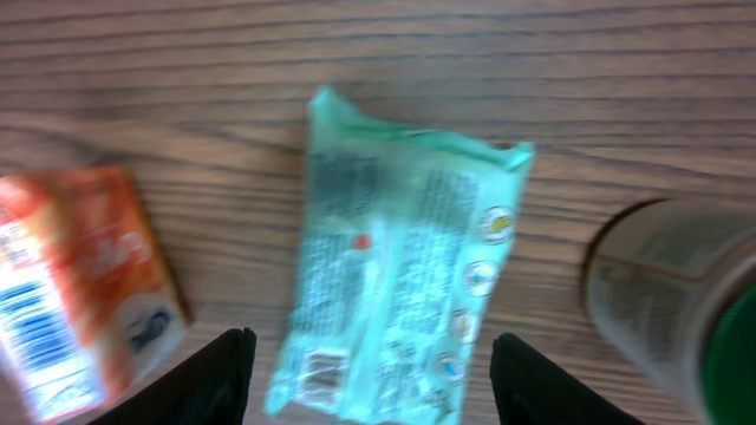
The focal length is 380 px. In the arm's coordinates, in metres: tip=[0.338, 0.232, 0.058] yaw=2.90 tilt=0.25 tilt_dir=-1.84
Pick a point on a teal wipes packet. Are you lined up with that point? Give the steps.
Teal wipes packet: at (416, 188)
Spot straight below the gripper: (374, 287)
Error right in the picture: about 0.014 m
Error up in the picture: about 0.035 m
Picture right, in the arm's axes = (cos(yaw), sin(yaw)) = (cos(2.90), sin(2.90)) = (-0.971, 0.239)
Picture up, in the arm's axes = (-sin(yaw), cos(yaw)) = (-0.239, -0.971)
Move = error right * picture right + error up * picture up = 0.014 * (-0.971, 0.239) + 0.035 * (-0.239, -0.971) = (-0.022, -0.031) m
Goal = tip + move = (0.338, 0.232) + (-0.022, -0.031) = (0.316, 0.201) m
Distance to move = sqrt((-0.022)^2 + (-0.031)^2) = 0.038 m
Lined up (within 0.02 m)? 0.038 >= 0.02, so no
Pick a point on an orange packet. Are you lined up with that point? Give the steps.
Orange packet: at (92, 314)
Spot straight below the gripper: (374, 287)
Error right in the picture: about -0.086 m
Error up in the picture: about -0.002 m
Picture right, in the arm's axes = (cos(yaw), sin(yaw)) = (cos(2.90), sin(2.90)) = (-0.971, 0.239)
Picture up, in the arm's axes = (-sin(yaw), cos(yaw)) = (-0.239, -0.971)
Move = error right * picture right + error up * picture up = -0.086 * (-0.971, 0.239) + (-0.002) * (-0.239, -0.971) = (0.084, -0.019) m
Goal = tip + move = (0.338, 0.232) + (0.084, -0.019) = (0.422, 0.213) m
Distance to move = sqrt(0.084^2 + (-0.019)^2) = 0.086 m
Lined up (within 0.02 m)? 0.086 >= 0.02, so no
